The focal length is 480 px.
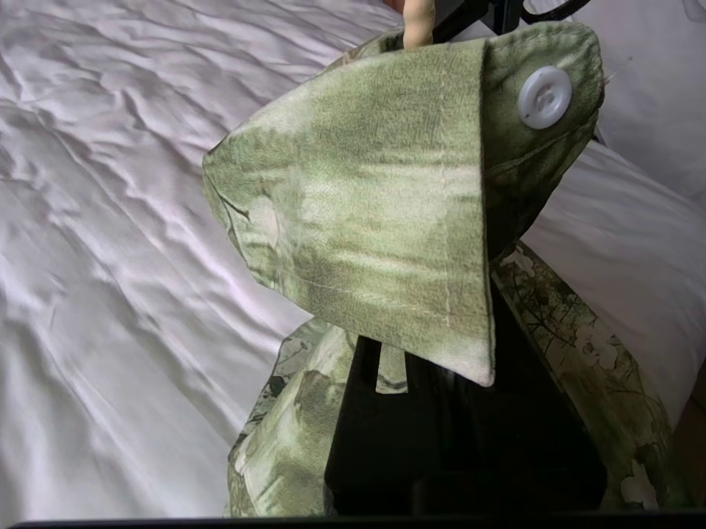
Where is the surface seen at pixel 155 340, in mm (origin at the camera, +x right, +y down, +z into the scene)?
(-142, 55, 347)

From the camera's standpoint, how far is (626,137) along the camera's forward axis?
3.400ft

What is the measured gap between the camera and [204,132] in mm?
505

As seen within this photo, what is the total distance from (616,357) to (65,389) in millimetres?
421

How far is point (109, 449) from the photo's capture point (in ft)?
0.964

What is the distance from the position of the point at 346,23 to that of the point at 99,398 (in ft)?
2.014

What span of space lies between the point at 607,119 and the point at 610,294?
2.605 ft

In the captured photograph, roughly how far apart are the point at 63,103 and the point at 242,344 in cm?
34.4

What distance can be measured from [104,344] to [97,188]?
165 millimetres

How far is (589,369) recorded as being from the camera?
385 mm

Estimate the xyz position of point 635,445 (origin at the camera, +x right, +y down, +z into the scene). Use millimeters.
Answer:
(224, 144, 357)

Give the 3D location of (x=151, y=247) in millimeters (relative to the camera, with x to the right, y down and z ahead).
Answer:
(-166, -14, 402)

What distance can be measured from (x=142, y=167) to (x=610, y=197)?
1.660ft

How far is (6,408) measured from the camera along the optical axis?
30.1 cm

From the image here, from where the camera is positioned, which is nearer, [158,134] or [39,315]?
[39,315]

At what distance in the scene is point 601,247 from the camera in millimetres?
478

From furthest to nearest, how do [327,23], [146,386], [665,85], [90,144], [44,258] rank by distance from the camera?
[665,85] > [327,23] > [90,144] > [44,258] > [146,386]

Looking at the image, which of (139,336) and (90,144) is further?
(90,144)

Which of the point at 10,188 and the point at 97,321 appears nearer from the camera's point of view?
the point at 97,321

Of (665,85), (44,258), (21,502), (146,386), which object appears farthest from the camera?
(665,85)

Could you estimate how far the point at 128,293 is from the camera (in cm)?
37.2

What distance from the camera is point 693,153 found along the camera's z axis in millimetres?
910

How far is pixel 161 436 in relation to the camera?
30.3cm
